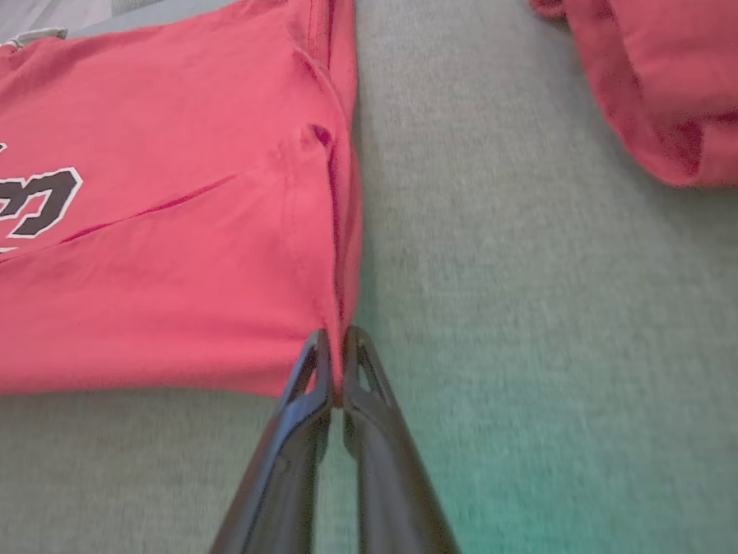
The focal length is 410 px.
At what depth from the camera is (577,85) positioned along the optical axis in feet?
0.562

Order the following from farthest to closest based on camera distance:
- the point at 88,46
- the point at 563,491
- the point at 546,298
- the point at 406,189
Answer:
1. the point at 88,46
2. the point at 406,189
3. the point at 546,298
4. the point at 563,491

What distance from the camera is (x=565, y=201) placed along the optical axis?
145mm

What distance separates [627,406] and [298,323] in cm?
9.5

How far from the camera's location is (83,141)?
0.202 meters

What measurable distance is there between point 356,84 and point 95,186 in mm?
130

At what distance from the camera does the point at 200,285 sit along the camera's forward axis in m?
0.139

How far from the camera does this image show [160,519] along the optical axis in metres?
0.115

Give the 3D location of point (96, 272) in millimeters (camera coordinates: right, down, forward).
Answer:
(-106, -2, 149)

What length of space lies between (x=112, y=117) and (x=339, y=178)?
5.91 inches

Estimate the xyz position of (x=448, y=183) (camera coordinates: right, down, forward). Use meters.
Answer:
(0.029, -0.034, 0.155)

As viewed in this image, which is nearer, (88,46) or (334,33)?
(334,33)

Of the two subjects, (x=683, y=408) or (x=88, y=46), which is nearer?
(x=683, y=408)

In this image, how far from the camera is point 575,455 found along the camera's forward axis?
109 millimetres

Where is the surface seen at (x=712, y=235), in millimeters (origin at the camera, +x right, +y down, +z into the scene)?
(106, -13, 133)

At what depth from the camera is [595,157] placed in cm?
15.2

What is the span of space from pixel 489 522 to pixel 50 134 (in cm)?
27.5

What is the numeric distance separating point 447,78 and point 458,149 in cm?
4.3

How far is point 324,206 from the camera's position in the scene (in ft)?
0.442

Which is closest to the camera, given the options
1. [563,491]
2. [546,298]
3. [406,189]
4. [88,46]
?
[563,491]

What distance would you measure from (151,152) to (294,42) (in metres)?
0.086

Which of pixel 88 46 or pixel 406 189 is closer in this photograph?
pixel 406 189

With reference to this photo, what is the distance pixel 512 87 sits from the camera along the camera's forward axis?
6.92 inches
